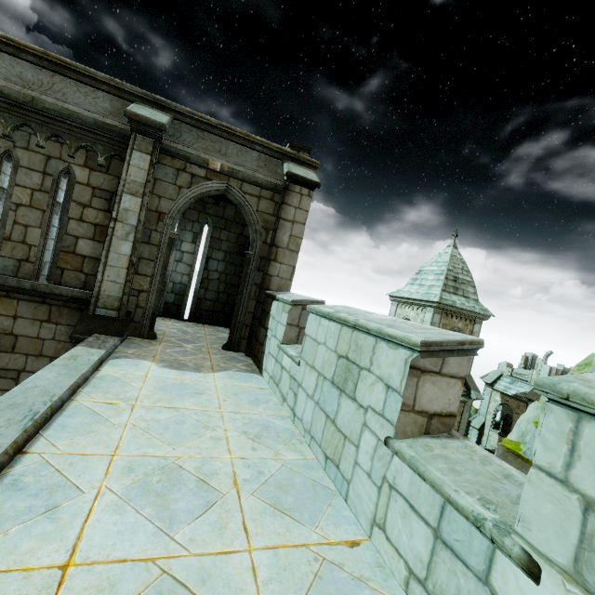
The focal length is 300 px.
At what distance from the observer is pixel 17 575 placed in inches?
62.3

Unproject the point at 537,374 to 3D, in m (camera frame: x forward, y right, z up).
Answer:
(27.64, 22.33, -7.13)

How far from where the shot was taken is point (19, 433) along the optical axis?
8.37ft

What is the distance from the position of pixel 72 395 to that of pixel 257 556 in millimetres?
2884

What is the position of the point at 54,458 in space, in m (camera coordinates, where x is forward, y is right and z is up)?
(2.48, -2.03, -1.34)

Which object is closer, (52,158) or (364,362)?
(364,362)

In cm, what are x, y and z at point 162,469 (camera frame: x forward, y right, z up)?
(264, -120, -153)

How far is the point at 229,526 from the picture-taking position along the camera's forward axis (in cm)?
221

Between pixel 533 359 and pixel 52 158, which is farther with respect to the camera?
pixel 533 359

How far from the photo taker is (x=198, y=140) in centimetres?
692

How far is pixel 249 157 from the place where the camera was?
734cm

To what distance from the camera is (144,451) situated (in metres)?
2.84

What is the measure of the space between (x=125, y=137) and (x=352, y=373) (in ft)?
22.0

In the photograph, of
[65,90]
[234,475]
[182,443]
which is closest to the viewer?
[234,475]

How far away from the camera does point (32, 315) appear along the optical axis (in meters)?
6.20

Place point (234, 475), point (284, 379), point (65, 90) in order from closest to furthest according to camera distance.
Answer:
point (234, 475) < point (284, 379) < point (65, 90)

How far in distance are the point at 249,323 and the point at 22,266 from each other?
484 cm

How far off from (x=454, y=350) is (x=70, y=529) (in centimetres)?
300

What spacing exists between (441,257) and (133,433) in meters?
25.5

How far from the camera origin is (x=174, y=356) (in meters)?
5.97

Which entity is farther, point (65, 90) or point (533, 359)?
point (533, 359)

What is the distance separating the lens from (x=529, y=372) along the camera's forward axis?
28.4m

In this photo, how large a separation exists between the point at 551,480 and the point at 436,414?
1.09 m
